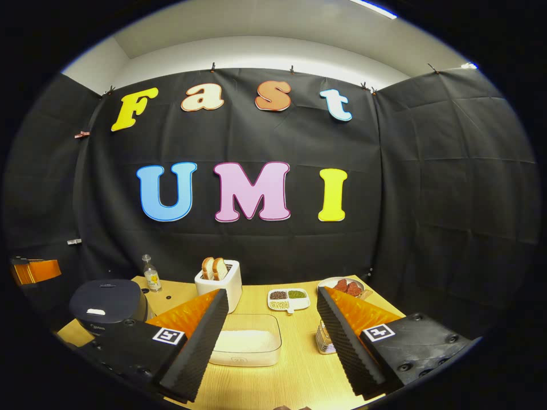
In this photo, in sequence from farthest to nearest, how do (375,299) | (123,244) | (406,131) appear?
(406,131) > (123,244) > (375,299)

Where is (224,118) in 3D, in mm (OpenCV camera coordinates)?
(-244, -497, 800)

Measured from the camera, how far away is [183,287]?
679mm

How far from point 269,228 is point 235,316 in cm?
51.8

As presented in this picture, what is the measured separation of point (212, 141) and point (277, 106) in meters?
0.420

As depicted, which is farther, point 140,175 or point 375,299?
point 140,175

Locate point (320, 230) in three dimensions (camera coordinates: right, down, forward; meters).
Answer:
(0.248, 0.150, 0.930)

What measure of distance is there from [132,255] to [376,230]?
4.716ft

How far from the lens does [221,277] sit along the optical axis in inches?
21.56

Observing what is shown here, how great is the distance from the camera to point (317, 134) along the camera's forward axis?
93.0 centimetres

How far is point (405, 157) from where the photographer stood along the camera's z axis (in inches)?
33.75

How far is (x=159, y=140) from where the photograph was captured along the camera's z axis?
726 mm

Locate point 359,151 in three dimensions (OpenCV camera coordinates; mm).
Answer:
(534, -376, 999)

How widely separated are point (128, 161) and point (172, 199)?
35.6 centimetres

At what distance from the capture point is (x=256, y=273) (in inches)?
33.73

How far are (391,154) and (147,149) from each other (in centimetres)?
141.0

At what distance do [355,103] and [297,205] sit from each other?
0.955 m

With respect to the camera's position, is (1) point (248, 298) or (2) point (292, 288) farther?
(2) point (292, 288)

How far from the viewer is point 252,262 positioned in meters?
0.851

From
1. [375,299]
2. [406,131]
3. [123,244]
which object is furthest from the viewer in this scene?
[406,131]

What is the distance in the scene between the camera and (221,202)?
81.3cm

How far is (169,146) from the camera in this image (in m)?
0.742
